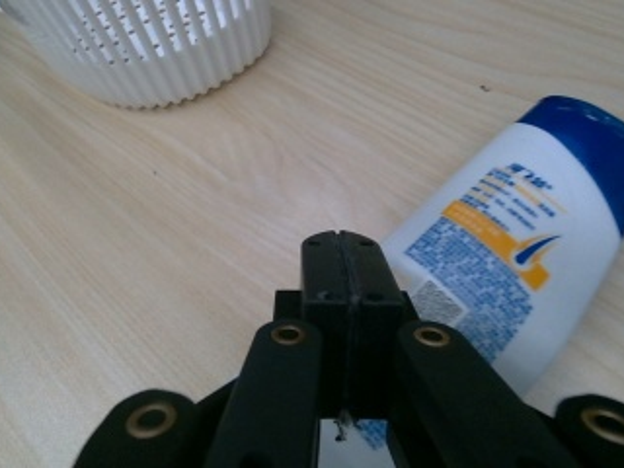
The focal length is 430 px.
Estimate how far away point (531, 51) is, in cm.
20.8
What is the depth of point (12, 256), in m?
0.189
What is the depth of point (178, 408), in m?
0.057
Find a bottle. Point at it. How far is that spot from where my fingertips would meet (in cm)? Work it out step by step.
Where the fingertips would meet: at (327, 258), depth ≈ 11.2 cm
Bottle: at (525, 238), depth ≈ 12.4 cm
Ahead = object depth − fingertip depth = 12.4 − 11.2 = 1.2 cm
Right of the fingertips ≈ 5.9 cm
Down from the fingertips ≈ -0.5 cm
Straight-line distance = √(ahead² + right² + down²) = √(1.2² + 5.9² + (-0.5)²) = 6.0 cm
